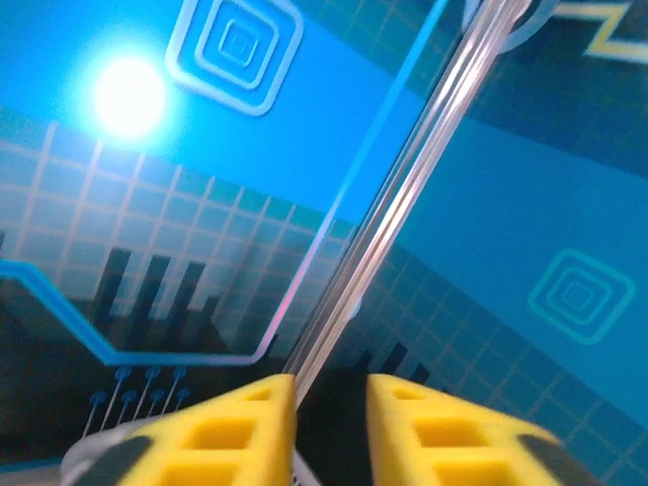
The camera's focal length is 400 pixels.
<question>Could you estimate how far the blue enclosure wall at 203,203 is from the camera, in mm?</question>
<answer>438 mm</answer>
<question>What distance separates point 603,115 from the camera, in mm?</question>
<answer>394 mm</answer>
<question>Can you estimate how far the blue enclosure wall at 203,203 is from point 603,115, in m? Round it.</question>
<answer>0.43 m</answer>
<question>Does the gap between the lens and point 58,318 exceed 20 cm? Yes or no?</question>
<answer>Yes</answer>
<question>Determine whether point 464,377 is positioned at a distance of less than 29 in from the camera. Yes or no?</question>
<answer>Yes</answer>
